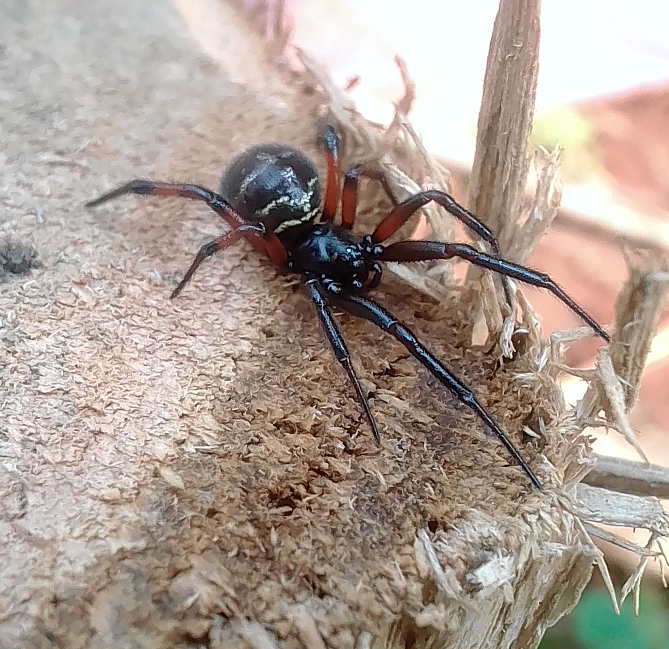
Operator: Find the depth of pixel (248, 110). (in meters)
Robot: Roughly 0.051 meters
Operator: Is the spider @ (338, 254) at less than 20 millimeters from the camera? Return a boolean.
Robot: False
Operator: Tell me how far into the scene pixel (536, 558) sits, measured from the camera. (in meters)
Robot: Roughly 0.038 meters
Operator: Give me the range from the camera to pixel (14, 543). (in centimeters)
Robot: Roughly 3.8 centimeters
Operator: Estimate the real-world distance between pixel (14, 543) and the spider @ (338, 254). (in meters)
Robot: Roughly 0.020 meters
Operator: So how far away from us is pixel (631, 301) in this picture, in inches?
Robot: Roughly 1.7 inches
